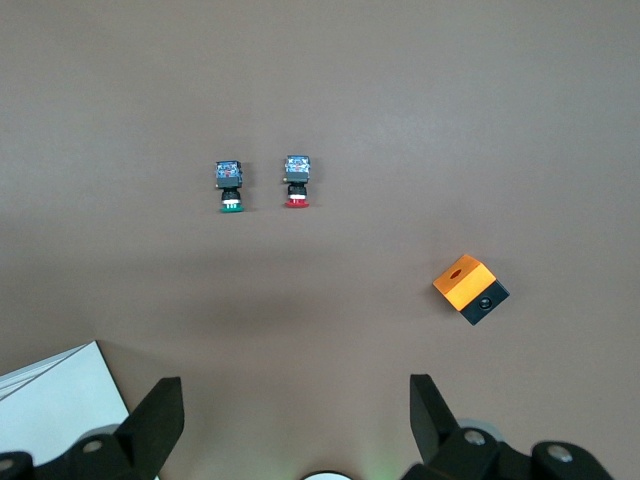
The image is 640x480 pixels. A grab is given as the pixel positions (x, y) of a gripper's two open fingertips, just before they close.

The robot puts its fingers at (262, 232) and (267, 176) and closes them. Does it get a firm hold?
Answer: No

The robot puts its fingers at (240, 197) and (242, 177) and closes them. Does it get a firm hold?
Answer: No

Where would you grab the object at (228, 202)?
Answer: [[214, 187], [249, 186]]

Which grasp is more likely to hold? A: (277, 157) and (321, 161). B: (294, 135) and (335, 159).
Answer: A

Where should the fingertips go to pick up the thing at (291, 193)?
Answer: [[279, 181], [315, 181]]

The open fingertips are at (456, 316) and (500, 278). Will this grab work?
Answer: Yes

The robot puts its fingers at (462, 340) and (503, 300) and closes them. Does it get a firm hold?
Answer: No

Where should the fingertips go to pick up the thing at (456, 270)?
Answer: [[448, 309], [493, 269]]

